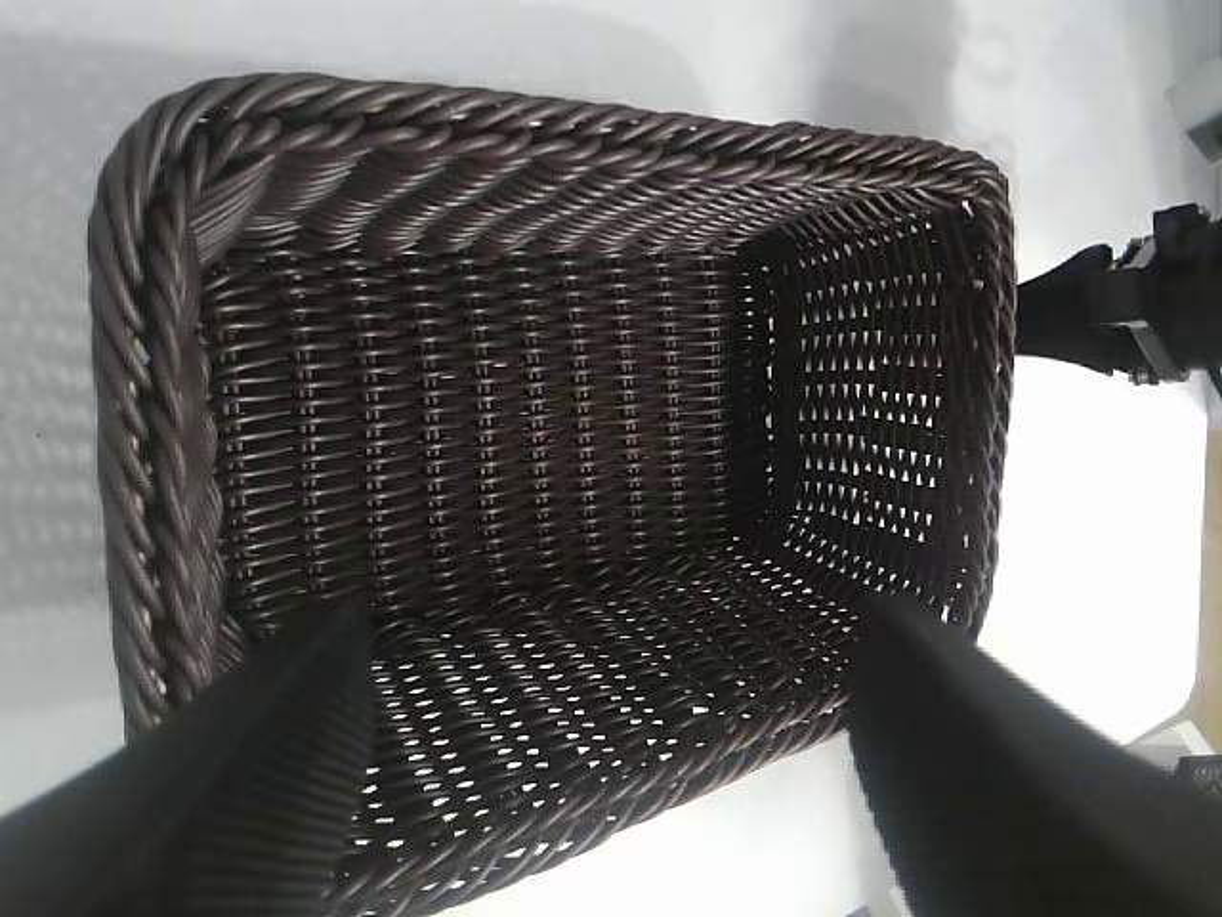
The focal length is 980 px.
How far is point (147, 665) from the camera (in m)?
0.19
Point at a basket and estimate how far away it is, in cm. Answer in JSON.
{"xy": [613, 390], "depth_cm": 35.3}
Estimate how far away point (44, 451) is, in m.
0.26
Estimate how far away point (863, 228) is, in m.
0.34
